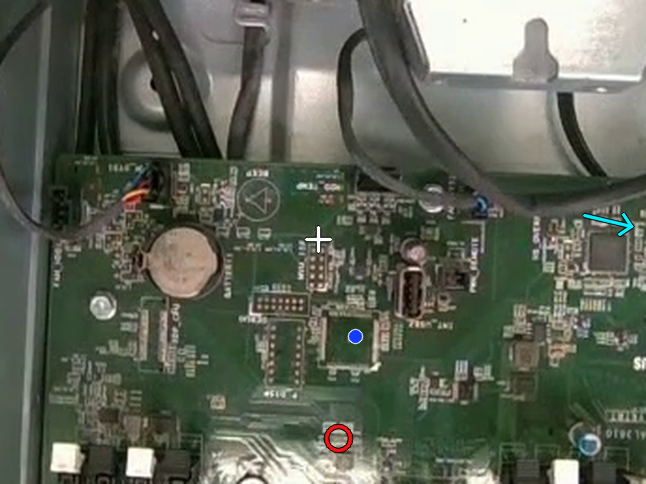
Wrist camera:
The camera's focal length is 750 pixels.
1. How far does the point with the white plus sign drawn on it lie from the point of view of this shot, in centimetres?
21.7 centimetres.
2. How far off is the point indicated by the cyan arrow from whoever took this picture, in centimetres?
21.5 centimetres.
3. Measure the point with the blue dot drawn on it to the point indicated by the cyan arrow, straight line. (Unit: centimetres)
8.6 centimetres.
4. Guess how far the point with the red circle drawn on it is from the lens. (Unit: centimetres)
21.7 centimetres.
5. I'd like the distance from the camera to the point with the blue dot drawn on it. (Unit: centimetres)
21.7 centimetres.
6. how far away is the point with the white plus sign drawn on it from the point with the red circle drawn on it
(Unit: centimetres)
5.8 centimetres.
